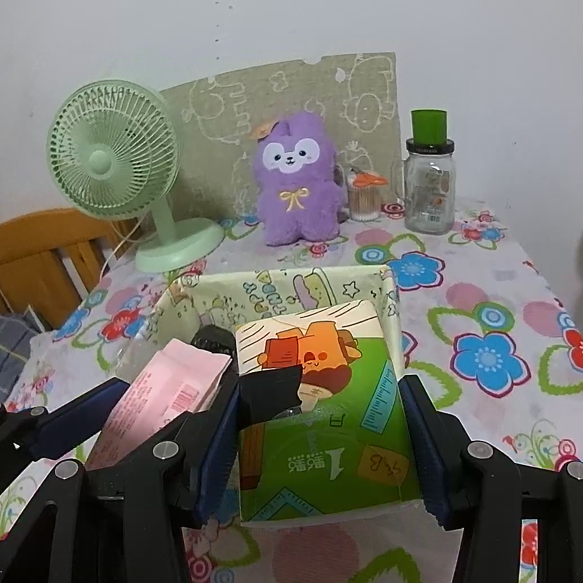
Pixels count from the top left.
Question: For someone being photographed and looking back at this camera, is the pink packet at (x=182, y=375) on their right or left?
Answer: right

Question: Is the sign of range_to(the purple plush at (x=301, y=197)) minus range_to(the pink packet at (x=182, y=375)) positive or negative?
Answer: positive

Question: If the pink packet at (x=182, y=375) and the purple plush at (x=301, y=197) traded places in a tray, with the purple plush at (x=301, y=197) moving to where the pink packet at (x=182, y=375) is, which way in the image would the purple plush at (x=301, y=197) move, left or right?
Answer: left

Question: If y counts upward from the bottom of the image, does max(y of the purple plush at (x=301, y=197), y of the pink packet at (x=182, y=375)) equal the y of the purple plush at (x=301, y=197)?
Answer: yes

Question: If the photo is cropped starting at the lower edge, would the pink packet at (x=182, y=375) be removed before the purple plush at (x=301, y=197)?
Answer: yes

